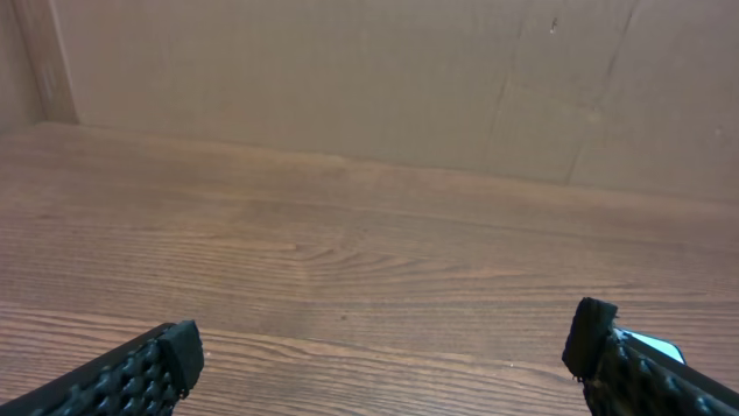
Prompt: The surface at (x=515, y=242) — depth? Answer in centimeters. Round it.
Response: 45 centimetres

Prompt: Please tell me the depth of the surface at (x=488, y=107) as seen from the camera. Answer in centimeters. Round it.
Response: 57 centimetres

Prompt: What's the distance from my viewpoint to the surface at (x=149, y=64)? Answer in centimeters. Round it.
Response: 57 centimetres

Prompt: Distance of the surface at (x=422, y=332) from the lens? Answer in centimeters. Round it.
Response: 32 centimetres

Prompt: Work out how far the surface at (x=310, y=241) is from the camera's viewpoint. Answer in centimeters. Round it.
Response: 41 centimetres

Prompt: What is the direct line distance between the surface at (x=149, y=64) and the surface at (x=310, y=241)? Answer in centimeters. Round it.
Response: 40 centimetres

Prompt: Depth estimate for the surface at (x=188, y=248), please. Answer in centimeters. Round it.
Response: 38 centimetres

